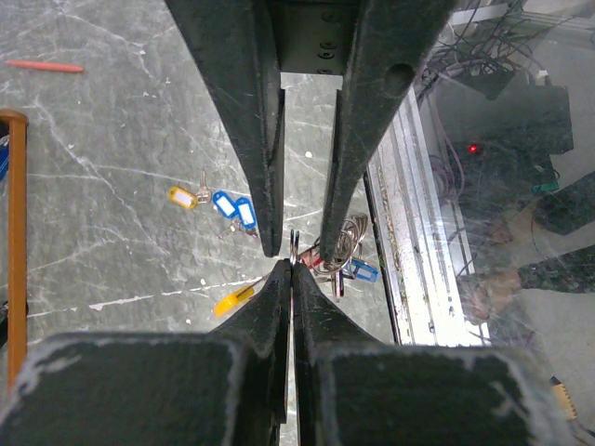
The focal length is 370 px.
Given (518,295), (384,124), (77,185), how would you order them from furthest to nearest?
1. (77,185)
2. (518,295)
3. (384,124)

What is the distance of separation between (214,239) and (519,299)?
0.435m

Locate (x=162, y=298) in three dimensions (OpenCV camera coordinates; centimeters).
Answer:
(-19.6, 10.7, 52.9)

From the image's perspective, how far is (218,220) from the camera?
54.2 cm

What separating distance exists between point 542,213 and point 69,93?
76.1 centimetres

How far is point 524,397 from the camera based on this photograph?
0.112 ft

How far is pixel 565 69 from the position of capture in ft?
1.825

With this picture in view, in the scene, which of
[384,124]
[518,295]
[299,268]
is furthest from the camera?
[518,295]

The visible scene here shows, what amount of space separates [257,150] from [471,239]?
474 mm

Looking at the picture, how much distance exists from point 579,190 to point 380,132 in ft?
1.820

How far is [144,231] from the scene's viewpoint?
54.9 cm

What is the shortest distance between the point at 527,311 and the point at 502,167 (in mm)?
205

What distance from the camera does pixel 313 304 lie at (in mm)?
100

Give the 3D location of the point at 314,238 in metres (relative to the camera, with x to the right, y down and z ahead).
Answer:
(0.026, 0.019, 0.526)

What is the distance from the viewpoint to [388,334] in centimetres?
49.6

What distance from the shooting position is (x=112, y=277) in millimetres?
541

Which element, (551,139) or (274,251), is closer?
(274,251)

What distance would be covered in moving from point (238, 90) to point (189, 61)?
56.8 centimetres

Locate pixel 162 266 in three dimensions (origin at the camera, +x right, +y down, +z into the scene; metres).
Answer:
(-0.199, 0.060, 0.538)

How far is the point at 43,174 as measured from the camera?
580 mm

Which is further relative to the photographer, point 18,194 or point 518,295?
point 18,194

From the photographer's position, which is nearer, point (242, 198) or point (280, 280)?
point (280, 280)

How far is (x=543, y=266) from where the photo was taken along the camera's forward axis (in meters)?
0.498
